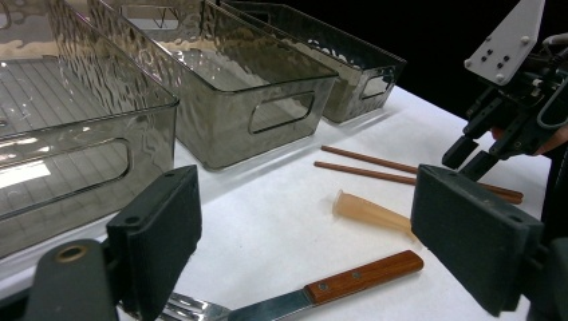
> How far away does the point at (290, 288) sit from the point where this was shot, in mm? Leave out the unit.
184
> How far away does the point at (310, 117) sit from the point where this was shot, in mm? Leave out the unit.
310
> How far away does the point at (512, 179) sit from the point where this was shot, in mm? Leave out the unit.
384
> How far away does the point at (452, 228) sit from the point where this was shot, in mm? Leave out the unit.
80
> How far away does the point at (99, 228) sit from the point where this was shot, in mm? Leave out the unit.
182
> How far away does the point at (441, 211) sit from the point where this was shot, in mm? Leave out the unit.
84
